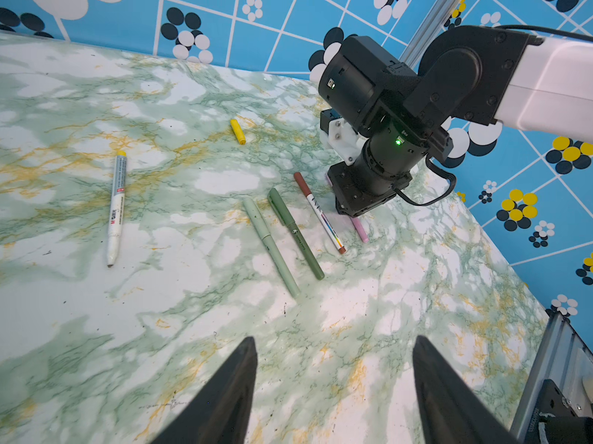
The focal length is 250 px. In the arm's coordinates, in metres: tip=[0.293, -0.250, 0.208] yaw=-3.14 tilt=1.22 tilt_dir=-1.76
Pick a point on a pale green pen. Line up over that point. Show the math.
Pale green pen: pixel (270, 246)
Going straight down, the gripper lands at: (230, 399)
Error right in the picture ≈ 0.009 m
Error up in the picture ≈ 0.144 m
Picture right, in the arm's axes = (cos(yaw), sin(yaw)) = (cos(-3.14), sin(-3.14)) = (-1.000, -0.002)
Picture up, in the arm's axes = (-sin(yaw), cos(yaw)) = (0.002, -1.000)
Move = error right × picture right + error up × picture up = 0.009 × (-1.000, -0.002) + 0.144 × (0.002, -1.000) = (-0.009, -0.144) m
Goal = tip + move = (0.293, -0.250) + (-0.009, -0.144) = (0.284, -0.394) m
Distance to move = √((-0.009)² + (-0.144)²) = 0.144 m
Lined up already (within 0.02 m)? 0.144 ≥ 0.02, so no
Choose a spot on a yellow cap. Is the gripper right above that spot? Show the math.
Yellow cap: pixel (237, 132)
Going straight down, the gripper lands at: (230, 399)
Error right in the picture ≈ -0.072 m, ignoring height (the point only appears right of the landing spot because of the viewpoint)
Error up in the picture ≈ 0.310 m
Picture right, in the arm's axes = (cos(yaw), sin(yaw)) = (cos(-3.14), sin(-3.14)) = (-1.000, -0.002)
Picture up, in the arm's axes = (-sin(yaw), cos(yaw)) = (0.002, -1.000)
Move = error right × picture right + error up × picture up = -0.072 × (-1.000, -0.002) + 0.310 × (0.002, -1.000) = (0.073, -0.310) m
Goal = tip + move = (0.293, -0.250) + (0.073, -0.310) = (0.366, -0.560) m
Distance to move = √(0.073² + (-0.310)²) = 0.318 m
Lined up (within 0.02 m)? 0.318 ≥ 0.02, so no
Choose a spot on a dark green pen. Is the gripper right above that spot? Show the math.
Dark green pen: pixel (295, 232)
Going straight down, the gripper lands at: (230, 399)
Error right in the picture ≈ 0.039 m
Error up in the picture ≈ 0.172 m
Picture right, in the arm's axes = (cos(yaw), sin(yaw)) = (cos(-3.14), sin(-3.14)) = (-1.000, -0.002)
Picture up, in the arm's axes = (-sin(yaw), cos(yaw)) = (0.002, -1.000)
Move = error right × picture right + error up × picture up = 0.039 × (-1.000, -0.002) + 0.172 × (0.002, -1.000) = (-0.039, -0.172) m
Goal = tip + move = (0.293, -0.250) + (-0.039, -0.172) = (0.254, -0.422) m
Distance to move = √((-0.039)² + (-0.172)²) = 0.176 m
Lined up (within 0.02 m)? 0.176 ≥ 0.02, so no
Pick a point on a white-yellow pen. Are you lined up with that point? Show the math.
White-yellow pen: pixel (116, 204)
Going straight down, the gripper lands at: (230, 399)
Error right in the picture ≈ -0.152 m
Error up in the picture ≈ 0.144 m
Picture right, in the arm's axes = (cos(yaw), sin(yaw)) = (cos(-3.14), sin(-3.14)) = (-1.000, -0.002)
Picture up, in the arm's axes = (-sin(yaw), cos(yaw)) = (0.002, -1.000)
Move = error right × picture right + error up × picture up = -0.152 × (-1.000, -0.002) + 0.144 × (0.002, -1.000) = (0.152, -0.144) m
Goal = tip + move = (0.293, -0.250) + (0.152, -0.144) = (0.445, -0.394) m
Distance to move = √(0.152² + (-0.144)²) = 0.209 m
Lined up (within 0.02 m)? 0.209 ≥ 0.02, so no
